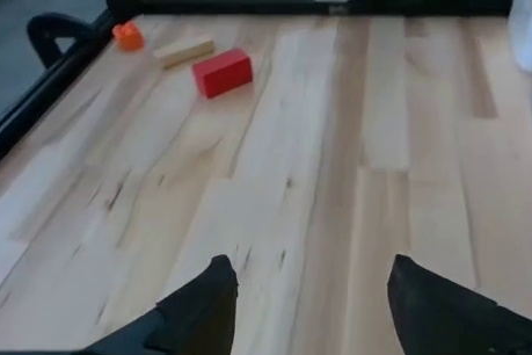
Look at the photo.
**Of the red block at pixel (223, 73) and the orange block at pixel (128, 35), how many sit further right in the photo than the orange block at pixel (128, 35): one or none?**
one

**To slide the red block at pixel (223, 73) until it touches the orange block at pixel (128, 35), which way, right or left, must the red block at pixel (223, 73) be pushed as seen in the image?**
left

